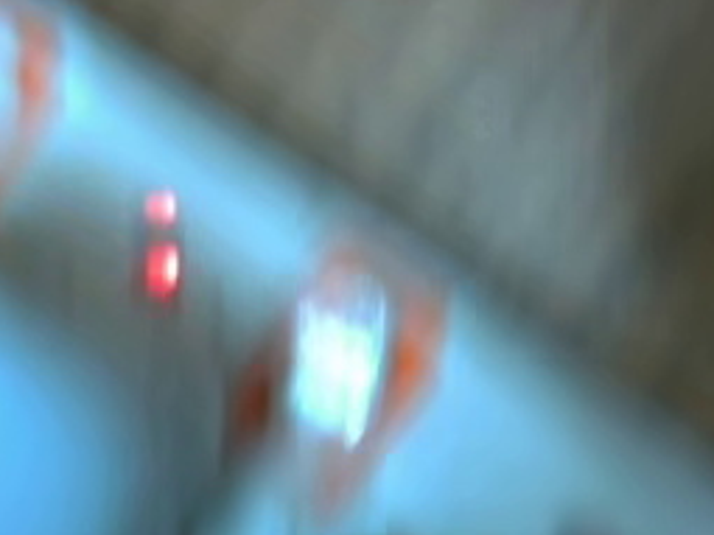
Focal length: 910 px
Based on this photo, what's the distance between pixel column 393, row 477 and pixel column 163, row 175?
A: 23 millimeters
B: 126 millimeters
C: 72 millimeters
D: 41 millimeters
D
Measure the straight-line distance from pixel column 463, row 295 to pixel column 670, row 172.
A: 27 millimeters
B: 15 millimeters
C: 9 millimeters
A
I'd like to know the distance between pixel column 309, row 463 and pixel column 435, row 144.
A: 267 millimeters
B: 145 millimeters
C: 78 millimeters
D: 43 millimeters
D
